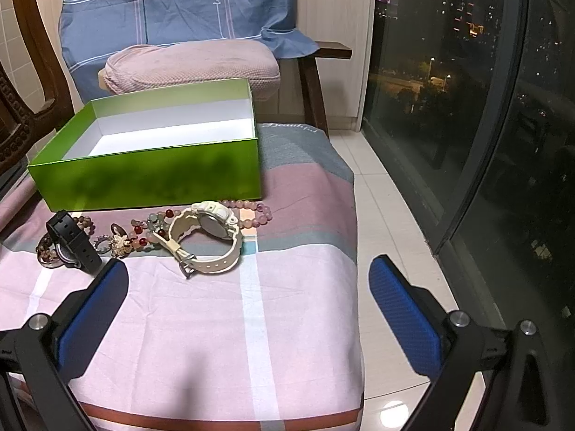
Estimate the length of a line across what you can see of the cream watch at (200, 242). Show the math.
Physical size: about 6.3 cm
Endpoints: (176, 259), (237, 218)
Size in pixels = sqrt((237 - 176)^2 + (259 - 218)^2) = 73 px
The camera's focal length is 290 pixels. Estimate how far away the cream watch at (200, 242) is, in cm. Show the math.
Distance from the camera = focal length * physical size / size in pixels = 290 * 6.3 / 73 = 25.0 cm
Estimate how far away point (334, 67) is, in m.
1.15
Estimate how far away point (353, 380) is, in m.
0.15
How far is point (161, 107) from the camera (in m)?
0.44
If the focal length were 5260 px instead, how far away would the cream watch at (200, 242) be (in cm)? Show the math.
Distance from the camera = focal length * physical size / size in pixels = 5260 * 6.3 / 73 = 453.9 cm
